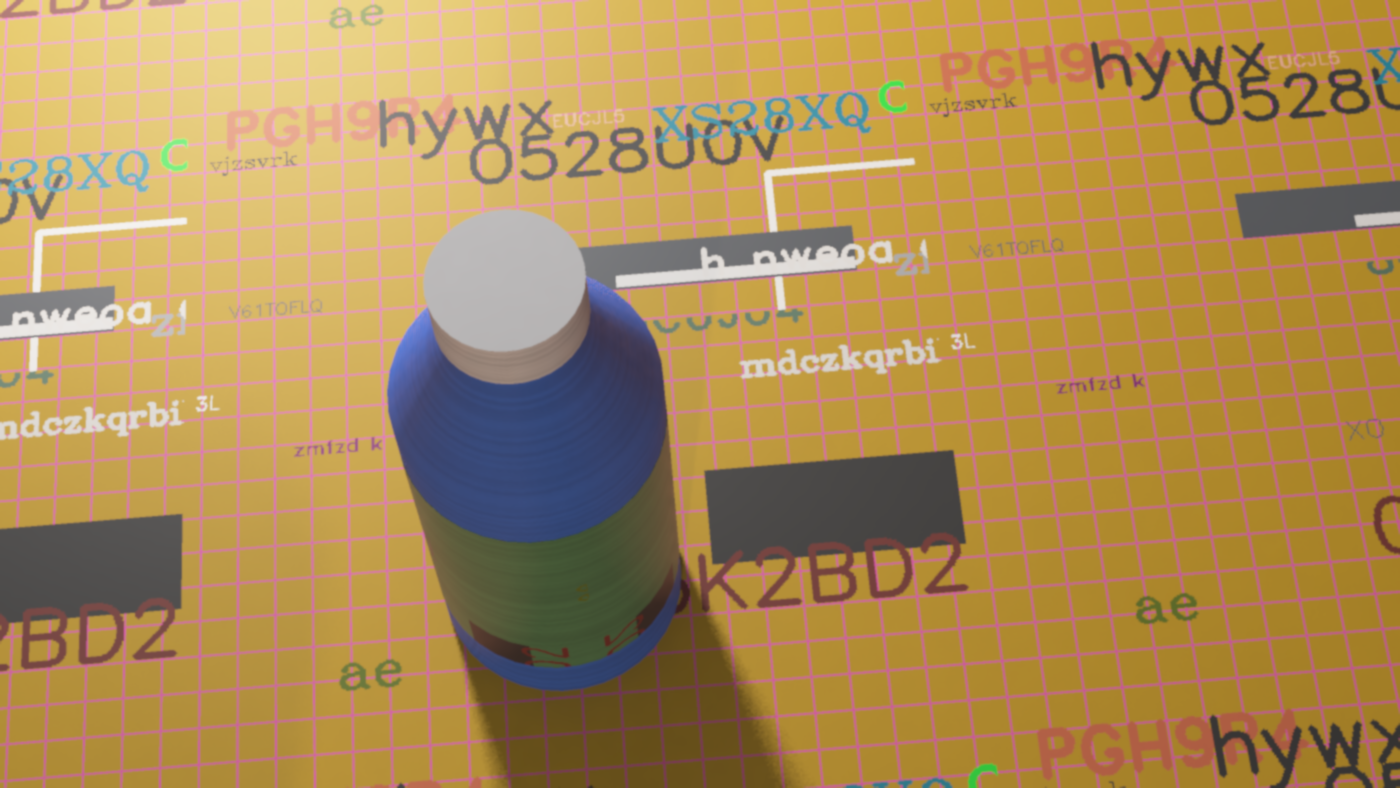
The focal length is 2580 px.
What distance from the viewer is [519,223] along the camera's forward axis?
0.481 m

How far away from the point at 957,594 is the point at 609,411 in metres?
0.134

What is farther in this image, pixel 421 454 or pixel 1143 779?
pixel 1143 779

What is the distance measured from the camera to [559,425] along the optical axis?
492 millimetres

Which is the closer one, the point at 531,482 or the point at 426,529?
the point at 531,482

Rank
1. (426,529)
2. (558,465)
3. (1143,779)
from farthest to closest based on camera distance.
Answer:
(1143,779) > (426,529) > (558,465)

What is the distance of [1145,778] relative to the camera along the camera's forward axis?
57.7cm

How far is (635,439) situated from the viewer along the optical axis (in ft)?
1.657

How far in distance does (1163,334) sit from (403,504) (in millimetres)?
188

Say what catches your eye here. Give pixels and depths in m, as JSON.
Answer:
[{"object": "bottle", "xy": [538, 455], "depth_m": 0.494}]

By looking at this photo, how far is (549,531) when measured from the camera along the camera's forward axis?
51.1cm

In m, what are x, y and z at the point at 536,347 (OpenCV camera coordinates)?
(-0.030, -0.008, 0.470)

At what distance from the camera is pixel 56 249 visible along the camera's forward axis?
647mm

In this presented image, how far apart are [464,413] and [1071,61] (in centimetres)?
24.0

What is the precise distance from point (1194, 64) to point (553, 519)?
0.807 ft

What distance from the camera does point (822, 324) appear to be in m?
0.631

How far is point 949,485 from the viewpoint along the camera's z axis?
0.611m

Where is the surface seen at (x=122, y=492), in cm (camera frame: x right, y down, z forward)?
(-13.8, 2.3, 61.6)
